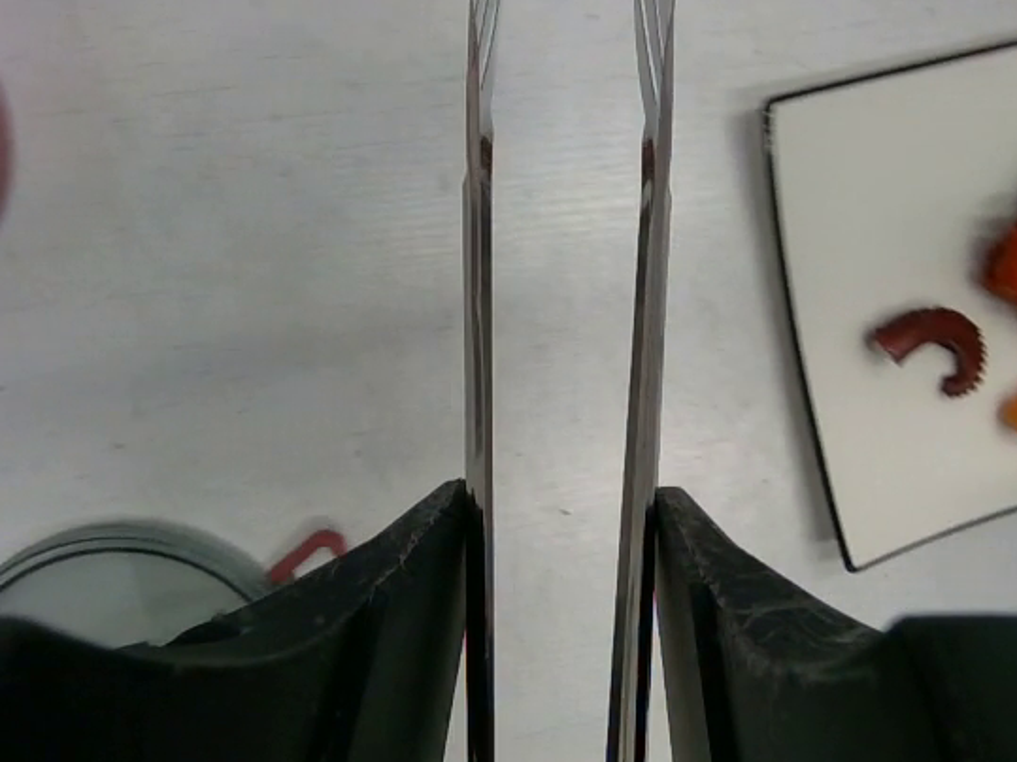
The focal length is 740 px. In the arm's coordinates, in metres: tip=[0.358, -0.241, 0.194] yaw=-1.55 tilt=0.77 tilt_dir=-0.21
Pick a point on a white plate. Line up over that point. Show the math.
White plate: pixel (902, 165)
Spot straight below the gripper: (493, 401)
Offset right in the picture ≈ 0.185 m
Offset up in the picture ≈ 0.105 m
Picture right, in the arm's axes = (cos(yaw), sin(yaw)) = (cos(-1.55), sin(-1.55)) = (0.021, -1.000)
Picture up, in the arm's axes = (-sin(yaw), cos(yaw)) = (1.000, 0.021)
Move = offset right * picture right + offset up * picture up = 0.185 * (0.021, -1.000) + 0.105 * (1.000, 0.021) = (0.109, -0.183) m
New position = tip + move = (0.358, -0.241) + (0.109, -0.183) = (0.467, -0.424) m
Length of the move = sqrt(0.109^2 + (-0.183)^2) = 0.213 m
Lined up before moving (within 0.02 m)? 0.213 >= 0.02, so no
